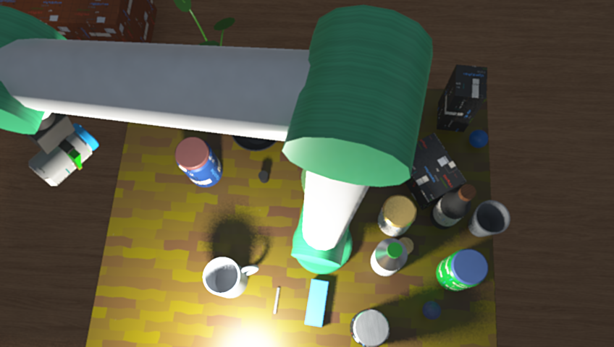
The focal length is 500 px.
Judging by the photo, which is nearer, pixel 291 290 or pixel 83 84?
pixel 83 84

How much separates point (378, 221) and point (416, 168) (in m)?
0.157

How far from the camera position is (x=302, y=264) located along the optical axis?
44.82 inches

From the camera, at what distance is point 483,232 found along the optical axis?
1.095 m

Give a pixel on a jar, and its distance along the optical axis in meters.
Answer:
(59, 160), 0.861 meters

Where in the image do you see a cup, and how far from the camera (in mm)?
(489, 219), 1169 mm

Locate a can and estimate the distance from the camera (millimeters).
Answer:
[397,215], 1084 millimeters

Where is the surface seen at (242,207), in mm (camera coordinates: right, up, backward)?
(-158, -82, -1218)

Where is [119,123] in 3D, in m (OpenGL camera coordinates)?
(-0.846, 0.227, -2.253)

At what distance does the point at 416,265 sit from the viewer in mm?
1158

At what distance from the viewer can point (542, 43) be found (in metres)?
2.284

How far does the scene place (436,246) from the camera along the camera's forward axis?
116.9 centimetres

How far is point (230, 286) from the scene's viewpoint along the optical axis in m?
1.158

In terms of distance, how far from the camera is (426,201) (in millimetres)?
1127

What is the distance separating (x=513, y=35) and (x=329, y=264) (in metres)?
1.755

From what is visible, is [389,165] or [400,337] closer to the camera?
[389,165]

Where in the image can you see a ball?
[431,310]

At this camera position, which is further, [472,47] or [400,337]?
[472,47]

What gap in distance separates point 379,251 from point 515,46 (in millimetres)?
1666

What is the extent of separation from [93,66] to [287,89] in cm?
21.2

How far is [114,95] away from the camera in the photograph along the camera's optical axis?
47.9 centimetres
